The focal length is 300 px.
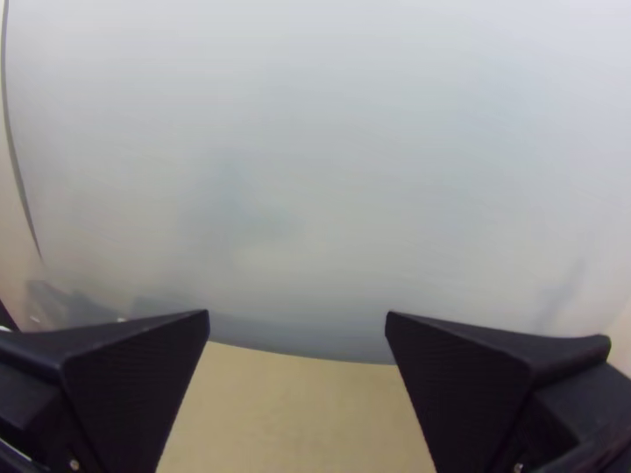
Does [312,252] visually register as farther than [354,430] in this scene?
Yes

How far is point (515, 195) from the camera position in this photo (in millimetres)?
428

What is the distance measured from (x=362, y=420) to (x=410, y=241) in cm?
29.5

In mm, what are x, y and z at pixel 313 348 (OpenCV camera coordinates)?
(-3, 247, 638)

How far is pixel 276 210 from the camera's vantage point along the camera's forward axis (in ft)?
1.50

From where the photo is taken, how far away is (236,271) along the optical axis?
521 millimetres

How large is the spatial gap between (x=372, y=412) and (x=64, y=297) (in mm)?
800

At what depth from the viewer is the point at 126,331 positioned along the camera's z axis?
61 millimetres

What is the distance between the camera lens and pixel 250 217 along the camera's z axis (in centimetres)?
46.3

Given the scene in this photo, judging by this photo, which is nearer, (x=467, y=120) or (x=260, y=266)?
(x=467, y=120)

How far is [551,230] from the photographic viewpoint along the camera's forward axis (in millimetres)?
465

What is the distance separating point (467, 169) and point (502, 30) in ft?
0.73

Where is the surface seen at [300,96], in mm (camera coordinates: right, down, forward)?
(-18, -180, 361)

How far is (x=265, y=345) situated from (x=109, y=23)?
27.14 inches

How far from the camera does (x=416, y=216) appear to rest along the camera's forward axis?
1.499 ft

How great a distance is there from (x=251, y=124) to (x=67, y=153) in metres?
0.36

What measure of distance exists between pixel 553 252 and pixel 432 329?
632mm

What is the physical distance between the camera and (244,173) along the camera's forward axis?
1.389ft

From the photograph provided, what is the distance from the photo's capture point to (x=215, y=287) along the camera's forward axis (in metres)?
0.55

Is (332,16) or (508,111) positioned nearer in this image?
(332,16)

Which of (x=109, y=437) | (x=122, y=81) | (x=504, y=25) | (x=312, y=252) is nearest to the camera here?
(x=109, y=437)

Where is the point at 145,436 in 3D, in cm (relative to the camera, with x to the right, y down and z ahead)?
(-4.4, 5.3, 5.7)

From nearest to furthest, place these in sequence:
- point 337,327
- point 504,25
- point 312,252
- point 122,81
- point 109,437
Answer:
point 109,437, point 504,25, point 122,81, point 312,252, point 337,327
